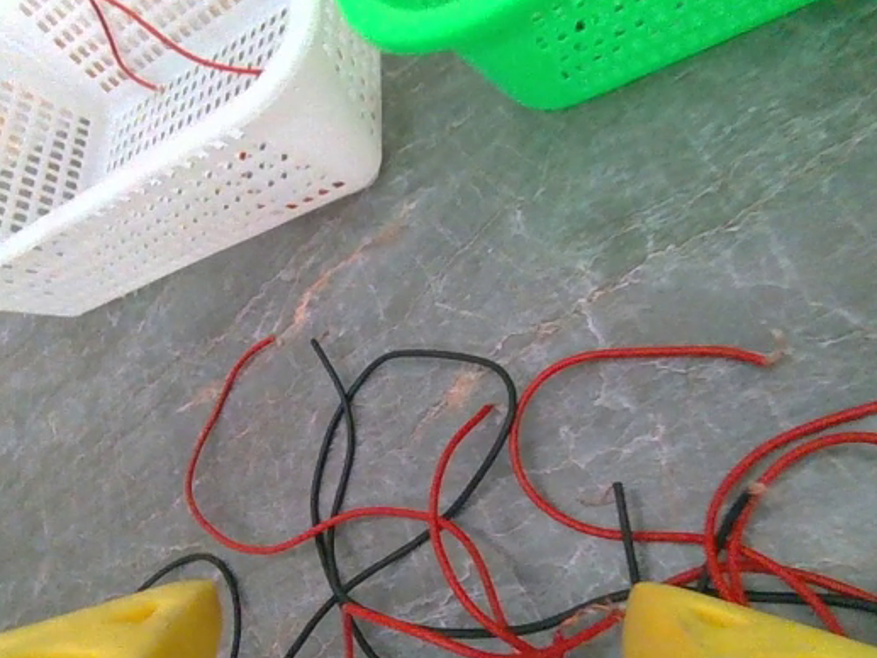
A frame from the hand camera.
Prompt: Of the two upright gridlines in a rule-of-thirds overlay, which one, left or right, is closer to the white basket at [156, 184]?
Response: left

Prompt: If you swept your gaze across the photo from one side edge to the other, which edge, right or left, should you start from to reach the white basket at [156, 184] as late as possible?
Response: right

